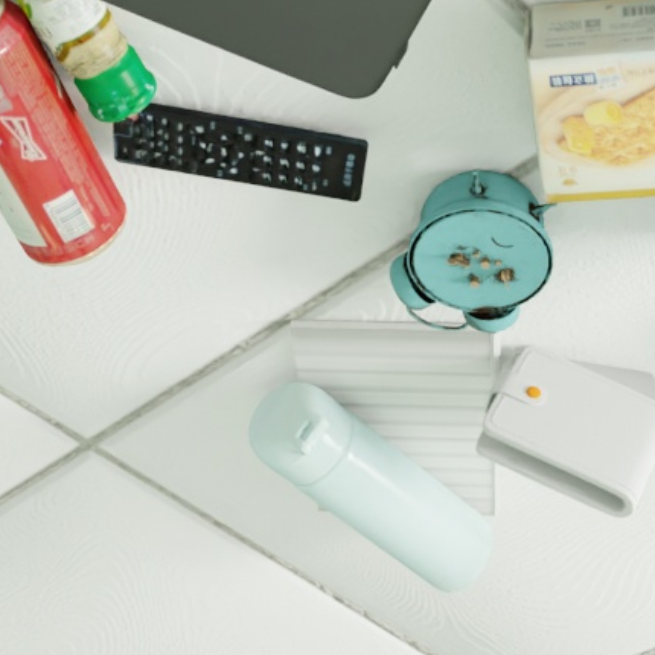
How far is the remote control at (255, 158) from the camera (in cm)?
83.4
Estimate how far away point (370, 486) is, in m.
0.978
